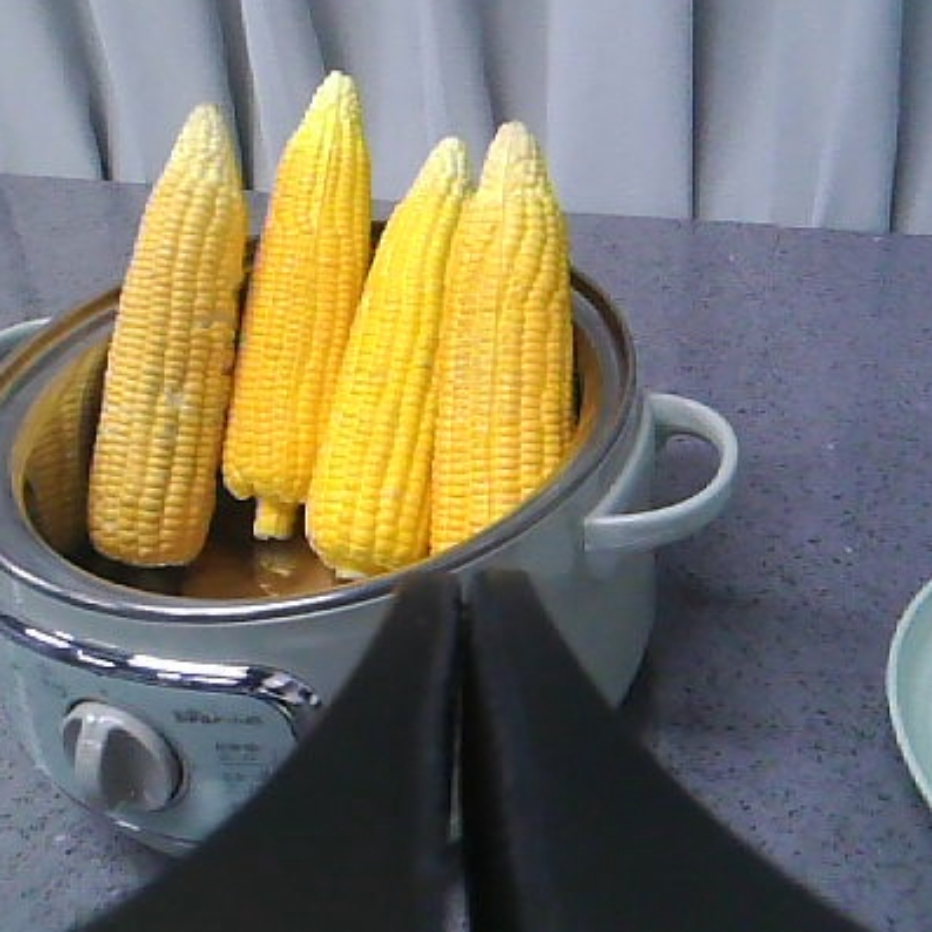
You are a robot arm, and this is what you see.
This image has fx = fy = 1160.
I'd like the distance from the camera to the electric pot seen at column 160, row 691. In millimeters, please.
328 mm.
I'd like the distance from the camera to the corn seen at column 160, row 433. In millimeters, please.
443 mm.
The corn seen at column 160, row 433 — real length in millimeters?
180 mm.
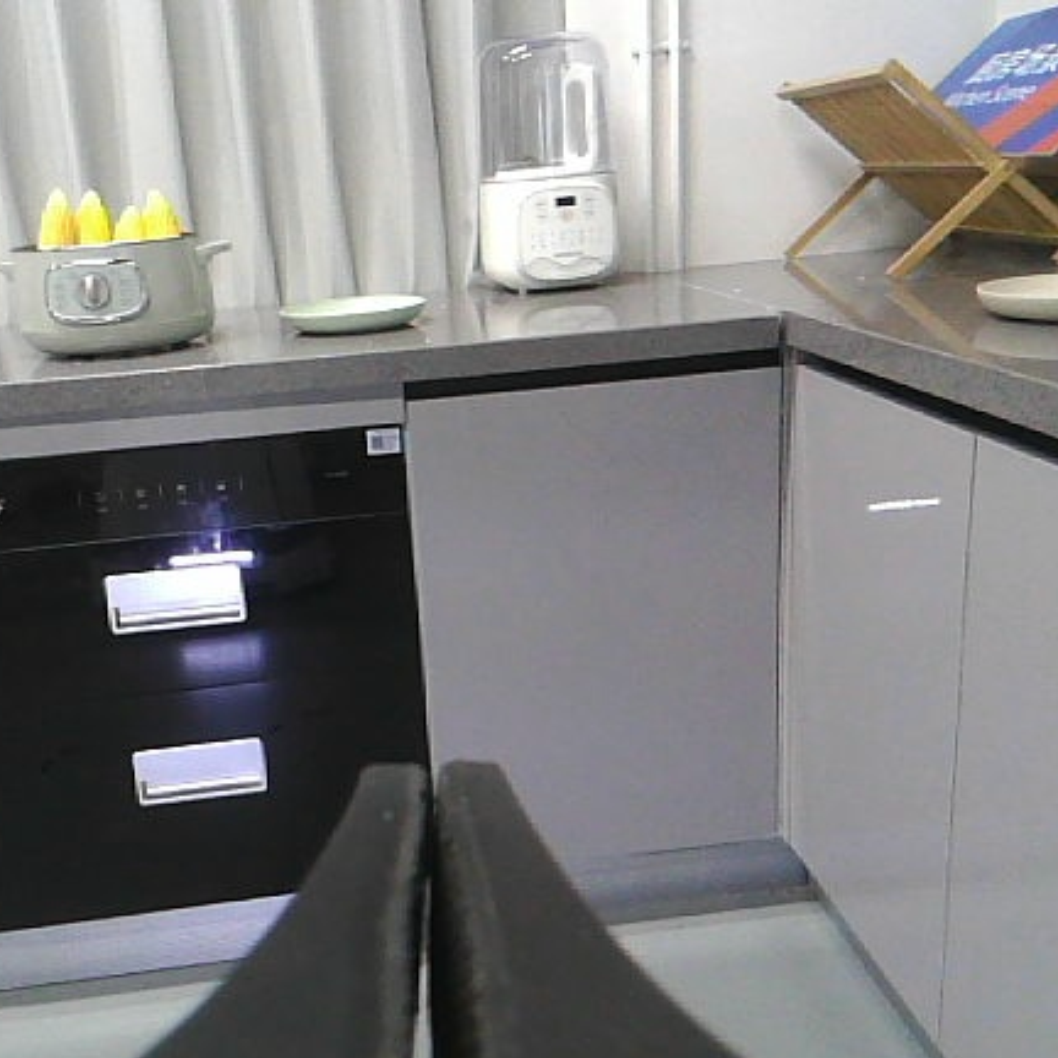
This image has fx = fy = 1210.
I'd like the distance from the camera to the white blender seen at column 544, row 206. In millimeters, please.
1811 mm.
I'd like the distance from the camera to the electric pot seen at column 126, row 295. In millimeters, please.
1474 mm.
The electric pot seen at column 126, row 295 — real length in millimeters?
236 mm.
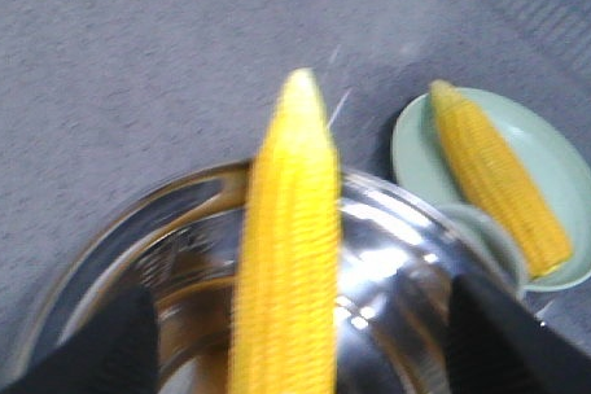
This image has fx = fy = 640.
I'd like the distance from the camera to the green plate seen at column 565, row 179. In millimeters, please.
582 mm.
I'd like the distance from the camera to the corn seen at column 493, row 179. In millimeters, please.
507 mm.
